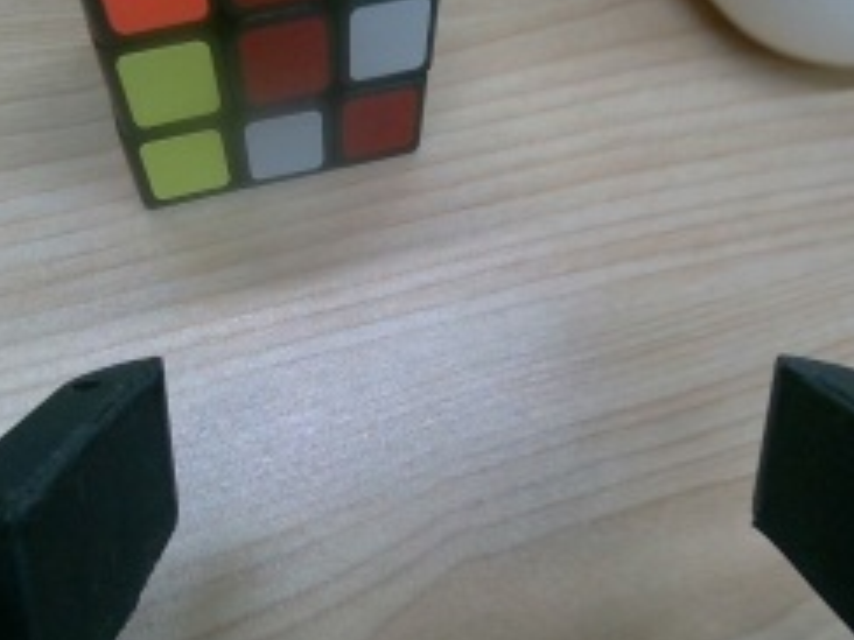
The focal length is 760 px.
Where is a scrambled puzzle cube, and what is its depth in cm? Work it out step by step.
Location: (260, 33)
Edges: (106, 71), (425, 71)
Size in pixels = 425 − 106 = 319 px
Real size ≈ 5.4 cm
Distance = focal length × real size ÷ size in pixels = 760 × 5.4 ÷ 319 = 12.9 cm
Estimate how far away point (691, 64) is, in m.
0.17
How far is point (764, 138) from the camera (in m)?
0.16
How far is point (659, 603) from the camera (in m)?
0.11
